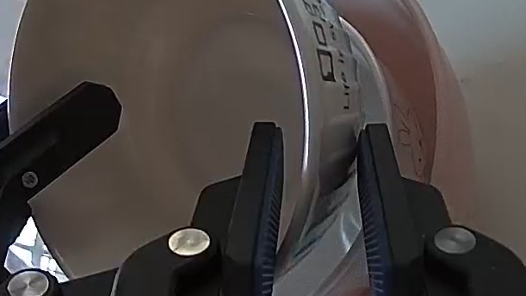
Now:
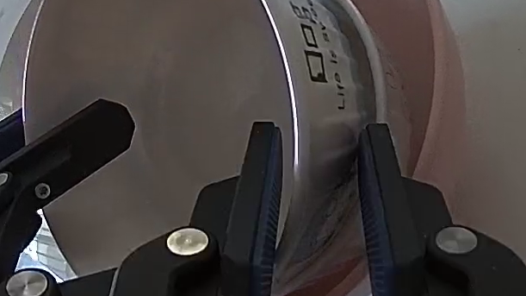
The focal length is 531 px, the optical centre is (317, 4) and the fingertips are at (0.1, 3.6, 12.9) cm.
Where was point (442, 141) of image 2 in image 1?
[446, 170]
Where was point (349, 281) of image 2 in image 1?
out of view
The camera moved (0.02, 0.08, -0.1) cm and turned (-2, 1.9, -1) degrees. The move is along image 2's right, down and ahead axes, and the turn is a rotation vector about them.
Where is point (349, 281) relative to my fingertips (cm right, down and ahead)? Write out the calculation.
In image 1: out of view, so can't triangulate
Depth by eye ~ 11.8 cm
Right of the camera ~ 0.8 cm
Down from the camera ~ 6.8 cm
Offset = (right, down, depth) - fingertips = (0.8, 6.8, 11.8) - (0.1, 3.6, 12.9) = (0.7, 3.2, -1.1) cm
Is that point where the fingertips would close? no
